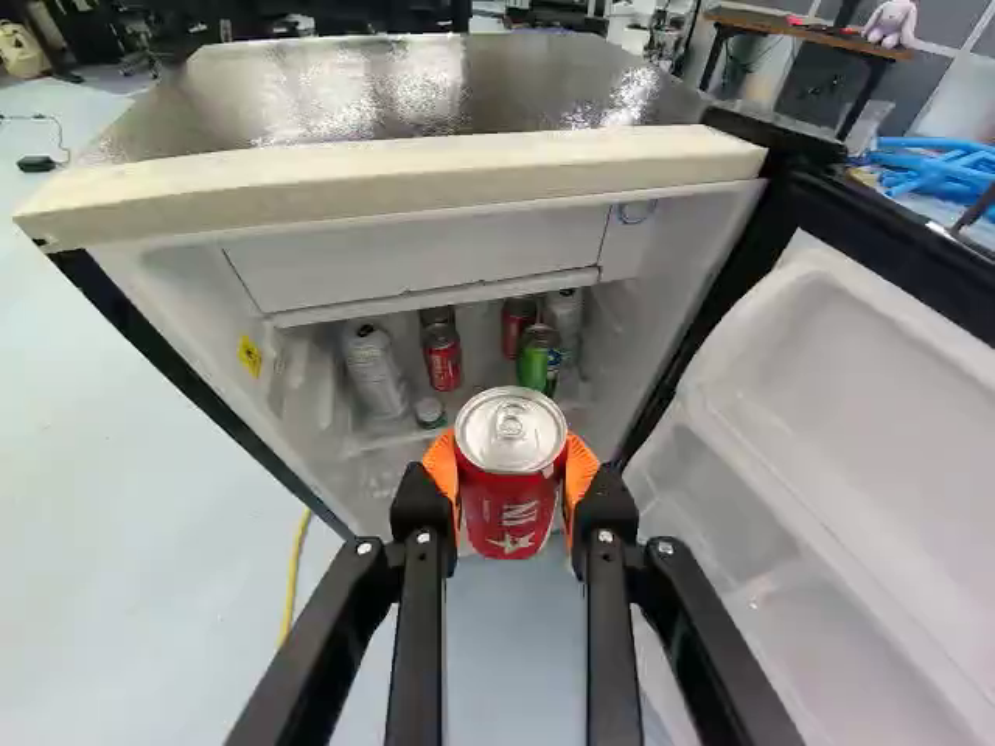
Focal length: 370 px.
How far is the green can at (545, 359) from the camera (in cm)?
53.7
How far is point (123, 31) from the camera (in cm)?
326.7
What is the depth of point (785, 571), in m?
0.297
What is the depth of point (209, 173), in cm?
19.9
